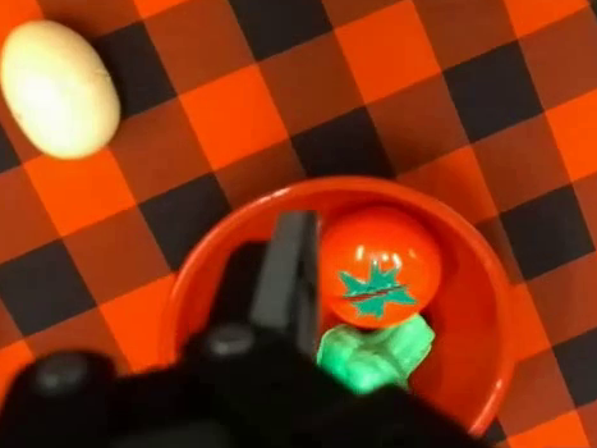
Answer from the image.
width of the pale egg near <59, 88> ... 4.4 cm
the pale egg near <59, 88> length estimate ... 6.3 cm
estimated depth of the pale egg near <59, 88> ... 40.1 cm
